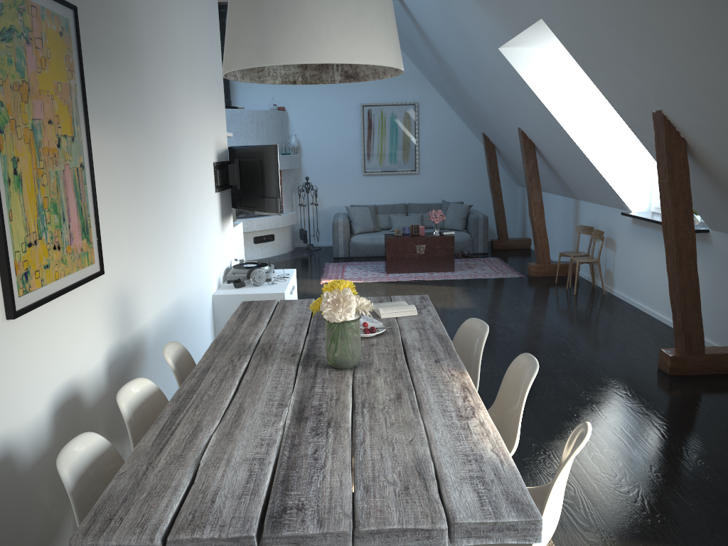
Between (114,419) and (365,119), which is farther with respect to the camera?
(365,119)

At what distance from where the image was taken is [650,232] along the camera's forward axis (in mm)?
6080

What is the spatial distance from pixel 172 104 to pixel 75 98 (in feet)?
5.31

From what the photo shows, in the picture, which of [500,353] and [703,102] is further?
[500,353]

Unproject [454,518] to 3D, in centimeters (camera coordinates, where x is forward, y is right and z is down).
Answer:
(153, 22, 60)

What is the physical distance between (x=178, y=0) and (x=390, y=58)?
2919 millimetres

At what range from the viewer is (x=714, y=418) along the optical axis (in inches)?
151

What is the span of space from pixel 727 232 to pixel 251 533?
4.60 m

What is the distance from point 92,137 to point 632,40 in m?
3.13

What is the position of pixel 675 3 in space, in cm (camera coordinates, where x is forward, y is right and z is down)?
(319, 157, -136)

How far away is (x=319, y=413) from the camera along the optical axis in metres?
2.16

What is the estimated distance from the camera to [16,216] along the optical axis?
2205 mm

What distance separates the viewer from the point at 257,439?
1.98 meters

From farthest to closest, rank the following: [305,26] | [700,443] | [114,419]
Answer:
[700,443] > [114,419] > [305,26]

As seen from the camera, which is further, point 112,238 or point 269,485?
point 112,238

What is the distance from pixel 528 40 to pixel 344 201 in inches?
222

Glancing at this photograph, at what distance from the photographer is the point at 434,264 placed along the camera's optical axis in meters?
8.49

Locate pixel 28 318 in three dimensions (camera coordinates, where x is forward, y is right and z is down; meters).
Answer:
(2.31, -1.23, 0.17)

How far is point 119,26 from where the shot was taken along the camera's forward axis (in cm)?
333

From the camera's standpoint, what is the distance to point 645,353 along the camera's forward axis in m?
5.03

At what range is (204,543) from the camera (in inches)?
58.7

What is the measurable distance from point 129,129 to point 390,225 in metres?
7.11

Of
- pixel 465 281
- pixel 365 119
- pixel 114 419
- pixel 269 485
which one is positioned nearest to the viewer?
pixel 269 485
